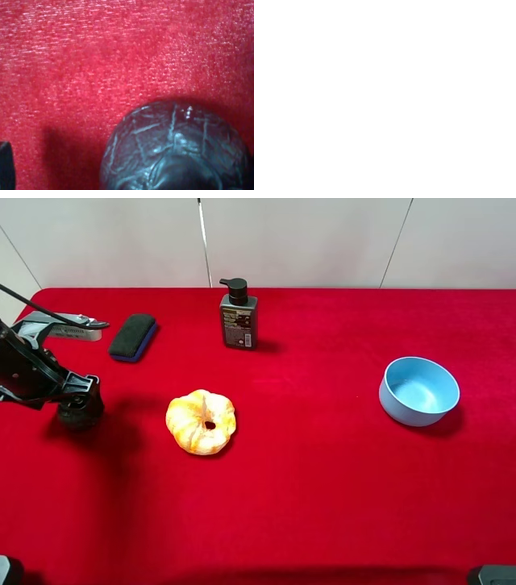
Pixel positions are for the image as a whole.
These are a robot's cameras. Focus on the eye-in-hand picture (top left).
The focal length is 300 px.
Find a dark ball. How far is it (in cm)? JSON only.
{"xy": [175, 160], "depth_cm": 10.0}
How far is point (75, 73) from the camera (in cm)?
14.5
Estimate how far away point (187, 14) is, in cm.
13.8
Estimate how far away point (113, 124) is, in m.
0.150
